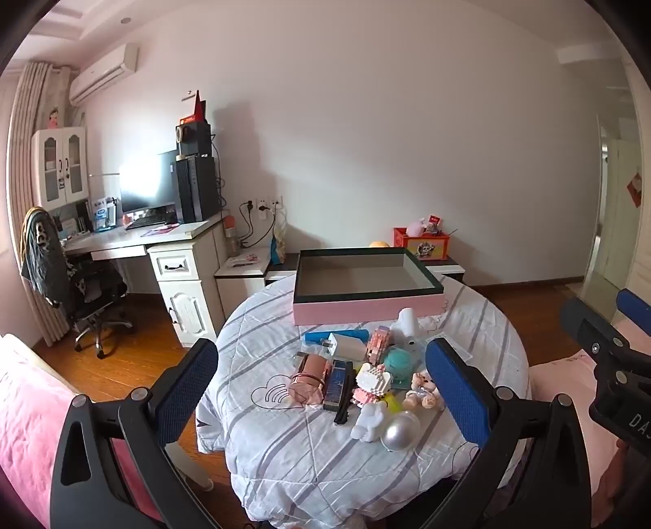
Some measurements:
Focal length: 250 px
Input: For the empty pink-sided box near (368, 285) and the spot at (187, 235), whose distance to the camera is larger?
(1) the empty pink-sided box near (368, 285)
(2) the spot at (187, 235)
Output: 2
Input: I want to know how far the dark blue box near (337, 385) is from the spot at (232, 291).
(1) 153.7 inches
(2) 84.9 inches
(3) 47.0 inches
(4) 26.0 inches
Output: 3
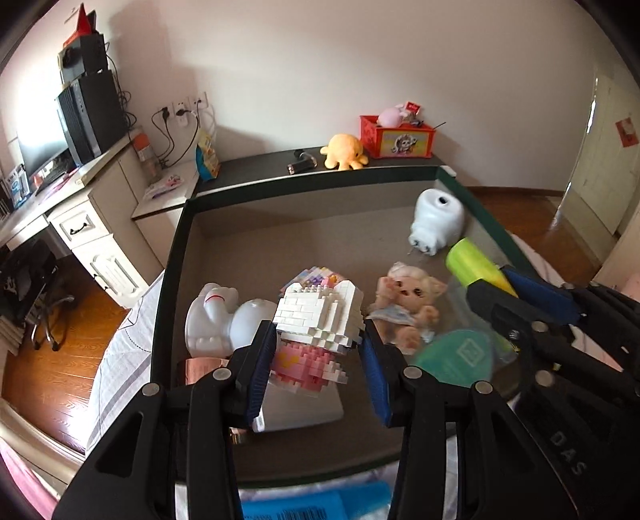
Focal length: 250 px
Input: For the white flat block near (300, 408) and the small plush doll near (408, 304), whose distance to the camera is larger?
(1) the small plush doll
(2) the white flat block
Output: 1
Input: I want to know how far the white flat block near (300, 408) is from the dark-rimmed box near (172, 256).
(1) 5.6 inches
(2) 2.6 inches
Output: 1
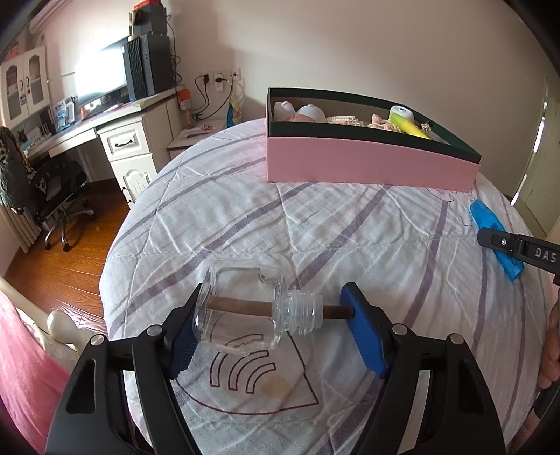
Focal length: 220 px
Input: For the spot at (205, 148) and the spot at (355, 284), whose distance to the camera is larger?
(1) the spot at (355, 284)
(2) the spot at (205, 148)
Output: 2
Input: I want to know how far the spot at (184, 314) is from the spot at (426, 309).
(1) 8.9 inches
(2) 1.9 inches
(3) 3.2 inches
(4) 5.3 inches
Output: 4
